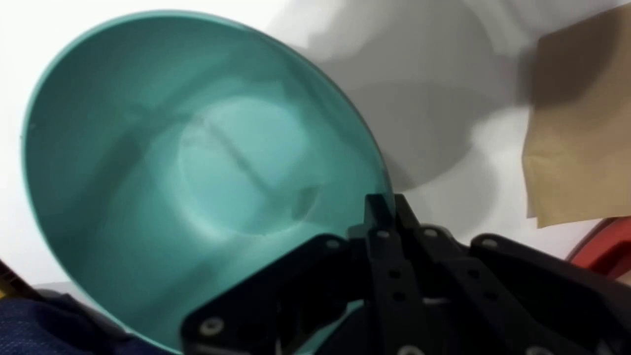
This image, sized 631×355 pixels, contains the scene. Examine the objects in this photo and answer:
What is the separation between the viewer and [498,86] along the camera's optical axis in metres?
0.300

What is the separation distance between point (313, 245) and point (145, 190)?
0.416ft

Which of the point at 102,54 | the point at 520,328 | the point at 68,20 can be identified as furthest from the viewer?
the point at 68,20

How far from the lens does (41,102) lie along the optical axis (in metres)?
0.138

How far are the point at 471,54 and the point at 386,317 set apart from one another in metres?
0.269

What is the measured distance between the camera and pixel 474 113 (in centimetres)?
31.0

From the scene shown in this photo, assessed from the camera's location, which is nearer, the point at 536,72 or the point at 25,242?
the point at 536,72

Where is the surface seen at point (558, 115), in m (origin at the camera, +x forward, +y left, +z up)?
(0.312, -0.207, 0.055)

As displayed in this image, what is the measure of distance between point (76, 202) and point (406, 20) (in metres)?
0.248

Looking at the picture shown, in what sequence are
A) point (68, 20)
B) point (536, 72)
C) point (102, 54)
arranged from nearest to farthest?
point (102, 54) → point (68, 20) → point (536, 72)

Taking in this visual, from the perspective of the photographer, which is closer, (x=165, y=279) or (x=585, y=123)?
(x=165, y=279)

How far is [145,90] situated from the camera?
170 mm

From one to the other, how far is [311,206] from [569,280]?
142 millimetres

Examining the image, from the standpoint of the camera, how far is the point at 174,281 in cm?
20.1

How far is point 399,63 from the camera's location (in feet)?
0.949

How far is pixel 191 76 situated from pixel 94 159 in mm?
62

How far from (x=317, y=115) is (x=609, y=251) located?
0.344m

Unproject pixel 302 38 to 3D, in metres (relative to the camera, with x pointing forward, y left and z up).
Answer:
(0.278, 0.012, 0.109)

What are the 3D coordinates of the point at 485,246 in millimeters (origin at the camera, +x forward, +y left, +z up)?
(118, -54, -22)

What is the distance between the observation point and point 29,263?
358 millimetres

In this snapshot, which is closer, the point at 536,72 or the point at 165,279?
the point at 165,279

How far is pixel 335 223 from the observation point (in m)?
0.212

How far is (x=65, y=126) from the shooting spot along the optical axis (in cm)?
15.4
